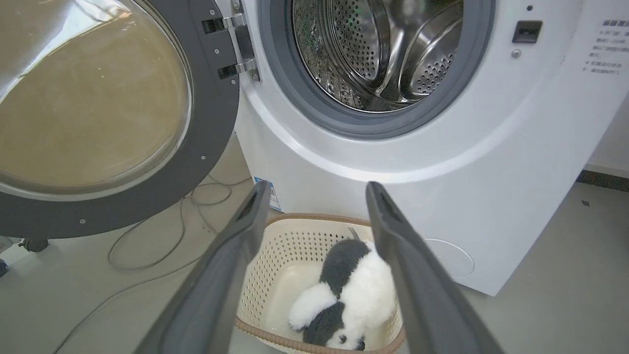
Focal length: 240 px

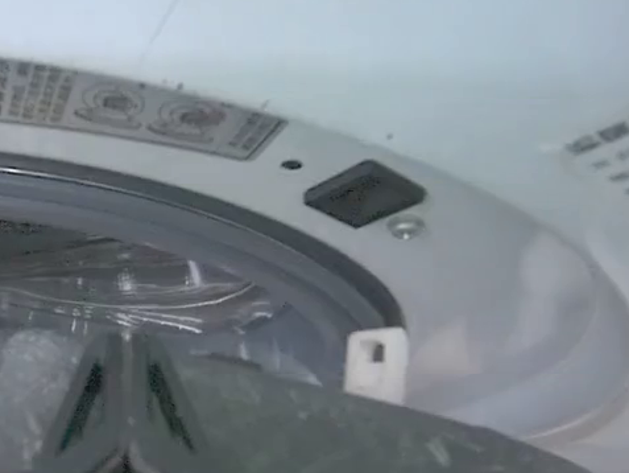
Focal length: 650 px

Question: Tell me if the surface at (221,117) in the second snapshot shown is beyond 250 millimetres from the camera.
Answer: No

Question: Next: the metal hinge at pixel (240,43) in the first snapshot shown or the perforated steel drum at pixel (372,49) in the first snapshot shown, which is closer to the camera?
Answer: The metal hinge

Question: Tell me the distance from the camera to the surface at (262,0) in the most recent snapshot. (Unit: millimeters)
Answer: 96 millimetres

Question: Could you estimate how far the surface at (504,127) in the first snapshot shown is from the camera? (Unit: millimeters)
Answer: 296 millimetres

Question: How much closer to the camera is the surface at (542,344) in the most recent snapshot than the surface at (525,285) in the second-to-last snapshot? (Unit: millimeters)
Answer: 206 millimetres

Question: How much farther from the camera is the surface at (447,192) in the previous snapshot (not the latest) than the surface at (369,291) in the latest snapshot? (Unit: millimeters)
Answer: 138 millimetres

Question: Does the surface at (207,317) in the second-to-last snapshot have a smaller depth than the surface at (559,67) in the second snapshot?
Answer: Yes

